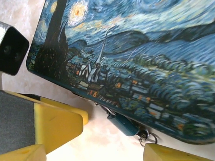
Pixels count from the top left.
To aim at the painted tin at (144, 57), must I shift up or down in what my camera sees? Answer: Up
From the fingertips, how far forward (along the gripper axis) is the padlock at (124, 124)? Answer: 4.2 cm
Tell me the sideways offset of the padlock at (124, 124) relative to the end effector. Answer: Right 2.7 cm
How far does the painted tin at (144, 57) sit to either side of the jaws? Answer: Right 2.6 cm
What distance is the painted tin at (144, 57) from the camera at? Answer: 8.1 cm
